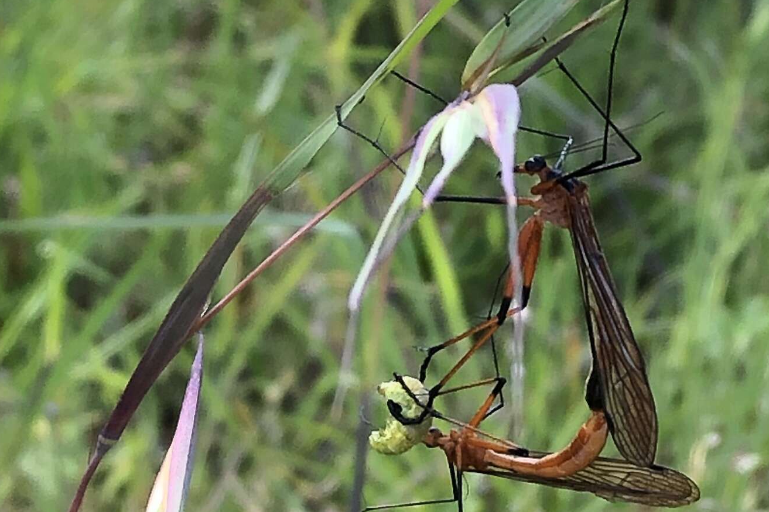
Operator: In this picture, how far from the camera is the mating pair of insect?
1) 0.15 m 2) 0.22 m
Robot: 1
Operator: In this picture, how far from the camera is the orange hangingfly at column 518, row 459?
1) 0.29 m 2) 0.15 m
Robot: 2
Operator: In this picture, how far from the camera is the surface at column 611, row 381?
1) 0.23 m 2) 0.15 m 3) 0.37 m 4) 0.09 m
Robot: 2
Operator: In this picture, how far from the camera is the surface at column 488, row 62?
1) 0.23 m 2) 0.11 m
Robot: 2
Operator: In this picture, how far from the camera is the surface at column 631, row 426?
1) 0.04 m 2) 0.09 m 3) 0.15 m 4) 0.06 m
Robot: 3
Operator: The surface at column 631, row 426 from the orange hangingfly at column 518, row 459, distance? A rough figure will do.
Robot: 0.01 m
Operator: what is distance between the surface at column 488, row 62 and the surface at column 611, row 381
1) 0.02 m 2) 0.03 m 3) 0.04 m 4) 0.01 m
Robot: 3
